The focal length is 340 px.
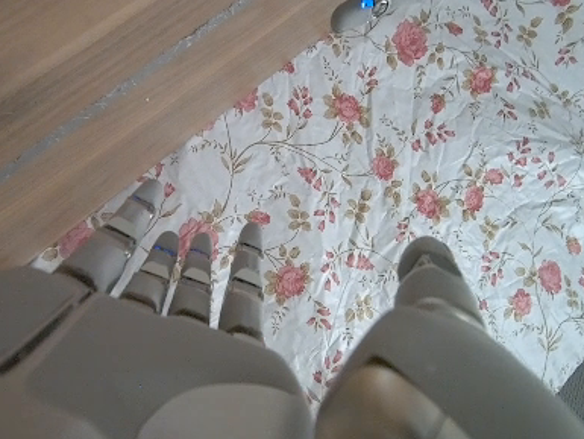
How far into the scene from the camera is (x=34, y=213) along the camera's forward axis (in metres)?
0.342

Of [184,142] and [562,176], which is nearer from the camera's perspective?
[184,142]

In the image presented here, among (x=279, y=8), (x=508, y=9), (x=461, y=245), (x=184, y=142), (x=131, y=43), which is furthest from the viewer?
(x=508, y=9)

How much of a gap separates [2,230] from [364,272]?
58.8 cm

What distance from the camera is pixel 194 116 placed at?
0.506m

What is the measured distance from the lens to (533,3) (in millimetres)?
917

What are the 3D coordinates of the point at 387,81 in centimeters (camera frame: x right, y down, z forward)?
(18.2, -25.6, 75.5)

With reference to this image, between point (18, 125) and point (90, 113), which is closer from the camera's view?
point (18, 125)

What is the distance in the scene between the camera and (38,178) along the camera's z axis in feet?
0.971

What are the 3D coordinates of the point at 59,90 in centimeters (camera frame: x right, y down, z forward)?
(-17.5, -9.1, 23.0)

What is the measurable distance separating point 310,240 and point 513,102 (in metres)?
0.564

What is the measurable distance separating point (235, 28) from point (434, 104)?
0.537m

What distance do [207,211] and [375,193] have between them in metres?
0.335

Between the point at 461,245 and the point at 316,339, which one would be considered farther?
the point at 461,245

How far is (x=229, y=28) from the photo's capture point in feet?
1.214

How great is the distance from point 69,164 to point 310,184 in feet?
1.417

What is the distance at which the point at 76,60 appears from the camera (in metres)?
0.222

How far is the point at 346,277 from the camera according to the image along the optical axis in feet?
2.187

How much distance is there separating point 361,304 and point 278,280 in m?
0.170

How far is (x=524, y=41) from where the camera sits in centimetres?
90.9

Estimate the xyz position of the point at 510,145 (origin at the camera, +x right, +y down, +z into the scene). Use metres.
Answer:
(0.450, -0.143, 0.844)

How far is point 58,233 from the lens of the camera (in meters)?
0.443

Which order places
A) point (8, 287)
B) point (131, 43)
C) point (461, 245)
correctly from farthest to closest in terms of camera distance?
point (461, 245) → point (131, 43) → point (8, 287)
